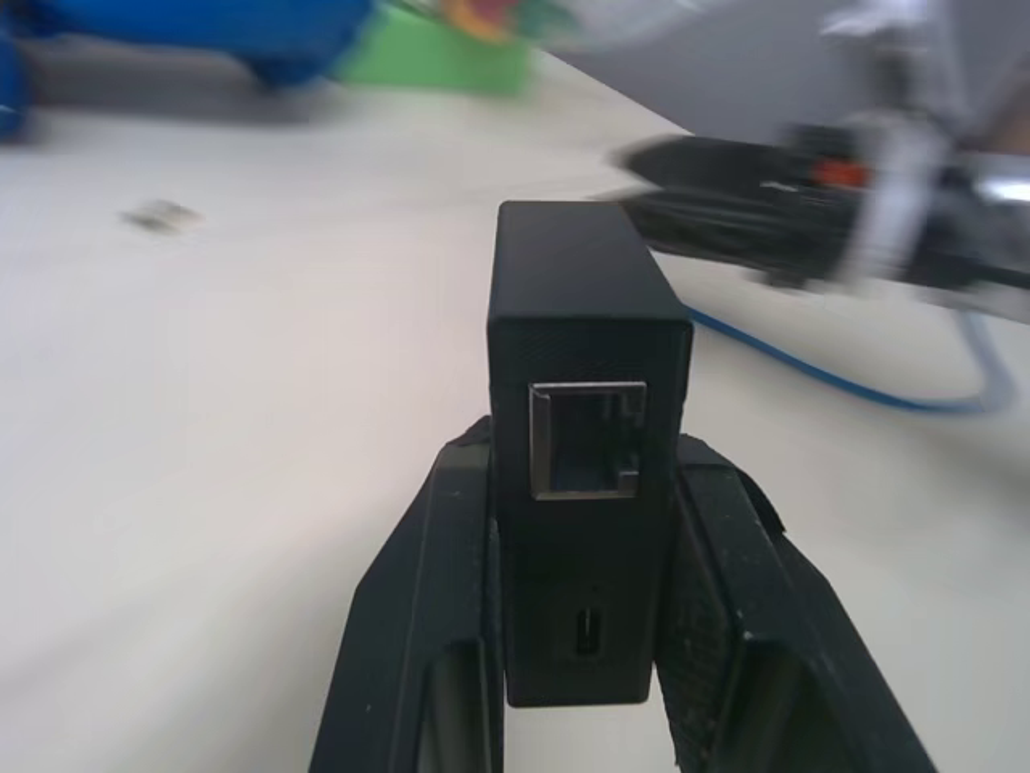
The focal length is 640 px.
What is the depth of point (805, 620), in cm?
6.0
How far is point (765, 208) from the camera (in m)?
0.228
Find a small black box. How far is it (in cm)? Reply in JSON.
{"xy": [588, 330], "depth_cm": 6.5}
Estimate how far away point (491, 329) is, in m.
0.066
